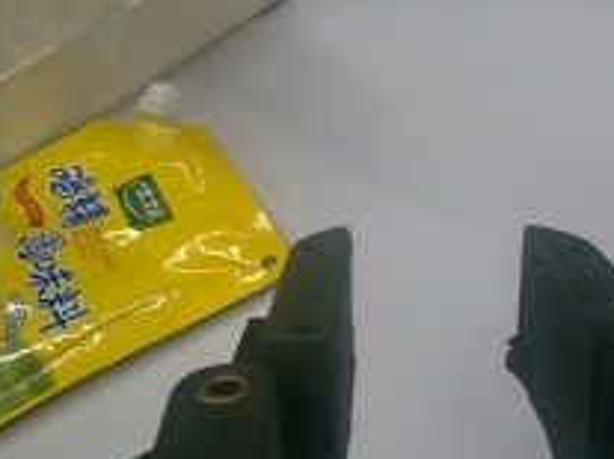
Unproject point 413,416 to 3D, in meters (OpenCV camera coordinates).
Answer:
(0.037, 0.065, 0.220)

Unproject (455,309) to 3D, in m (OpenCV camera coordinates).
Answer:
(0.057, 0.031, 0.243)

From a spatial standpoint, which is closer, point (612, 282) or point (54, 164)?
point (612, 282)

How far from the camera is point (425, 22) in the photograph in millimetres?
370

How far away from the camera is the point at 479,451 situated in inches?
8.11

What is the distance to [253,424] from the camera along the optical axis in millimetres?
65

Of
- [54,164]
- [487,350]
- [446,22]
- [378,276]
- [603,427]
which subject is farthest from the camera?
[446,22]

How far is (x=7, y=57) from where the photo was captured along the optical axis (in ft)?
1.411

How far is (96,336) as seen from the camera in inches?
10.34

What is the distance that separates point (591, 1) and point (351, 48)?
0.139 metres

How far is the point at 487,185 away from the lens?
279 millimetres

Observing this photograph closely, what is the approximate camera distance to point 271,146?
1.083 ft

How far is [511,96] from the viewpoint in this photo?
31.2cm

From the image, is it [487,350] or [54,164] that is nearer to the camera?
[487,350]

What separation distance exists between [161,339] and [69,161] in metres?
0.120

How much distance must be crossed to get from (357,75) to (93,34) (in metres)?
0.137

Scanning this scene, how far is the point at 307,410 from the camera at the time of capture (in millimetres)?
75

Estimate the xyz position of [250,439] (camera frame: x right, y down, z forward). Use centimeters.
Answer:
(-0.5, 2.0, 6.3)

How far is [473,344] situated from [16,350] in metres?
0.175

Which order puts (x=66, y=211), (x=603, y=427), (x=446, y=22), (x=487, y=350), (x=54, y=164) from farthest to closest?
(x=446, y=22), (x=54, y=164), (x=66, y=211), (x=487, y=350), (x=603, y=427)

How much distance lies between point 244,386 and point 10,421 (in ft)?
0.736

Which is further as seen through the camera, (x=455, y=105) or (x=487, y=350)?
(x=455, y=105)

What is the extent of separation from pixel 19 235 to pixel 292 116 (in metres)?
0.140
